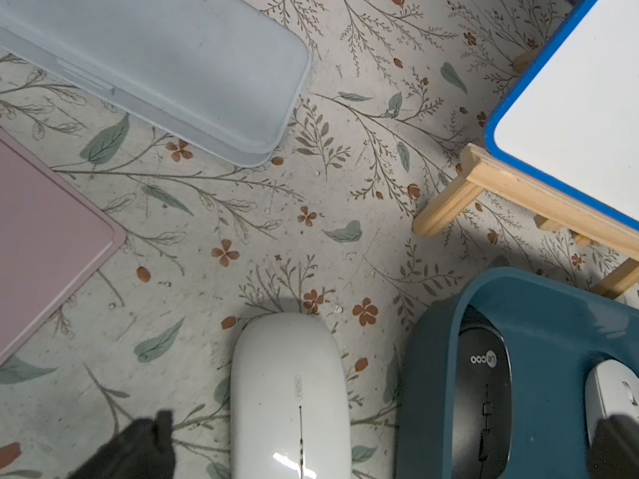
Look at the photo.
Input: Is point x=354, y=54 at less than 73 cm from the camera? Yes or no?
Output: yes
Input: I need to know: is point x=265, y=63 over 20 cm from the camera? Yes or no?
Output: yes
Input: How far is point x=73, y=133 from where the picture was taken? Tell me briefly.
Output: 25.0 cm or so.
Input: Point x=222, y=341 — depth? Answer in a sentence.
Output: The camera is 25.5 cm from point x=222, y=341.
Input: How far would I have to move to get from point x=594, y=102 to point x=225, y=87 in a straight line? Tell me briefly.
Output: approx 20.6 cm
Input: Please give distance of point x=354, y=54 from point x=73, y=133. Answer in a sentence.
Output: The distance is about 19.5 cm.
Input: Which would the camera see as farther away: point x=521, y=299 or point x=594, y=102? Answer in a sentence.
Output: That would be point x=521, y=299.
